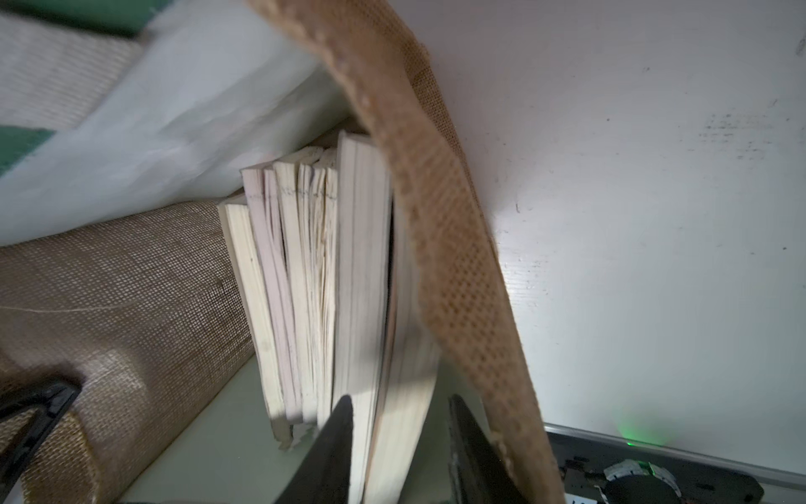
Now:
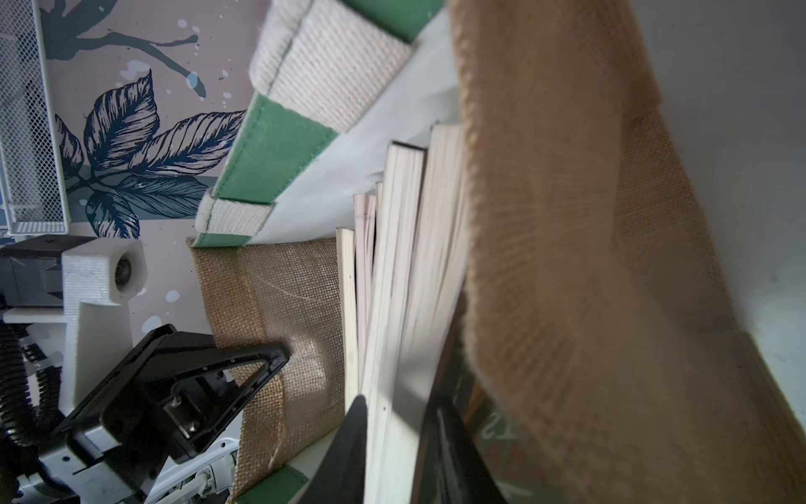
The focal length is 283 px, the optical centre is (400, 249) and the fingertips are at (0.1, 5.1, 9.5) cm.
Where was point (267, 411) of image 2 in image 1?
[64, 463]
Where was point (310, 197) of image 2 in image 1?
[40, 188]
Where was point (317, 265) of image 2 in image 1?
[92, 260]
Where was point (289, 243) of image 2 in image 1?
[26, 242]
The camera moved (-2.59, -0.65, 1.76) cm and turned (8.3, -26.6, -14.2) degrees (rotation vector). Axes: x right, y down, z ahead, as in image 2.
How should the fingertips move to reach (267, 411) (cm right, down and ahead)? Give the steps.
Match in image 1: (64, 463)
Lens distortion: small, but non-square pixels can throw off triangulation
Depth by eye ≈ 21.8 cm
Right of the camera ≈ -10.3 cm
Down from the camera ≈ 11.7 cm
From the fingertips = (right, down, depth) - fingertips = (-10.3, 11.7, 21.8) - (0.1, 5.1, 9.5) = (-10.4, 6.6, 12.3) cm
Between the fingers? no
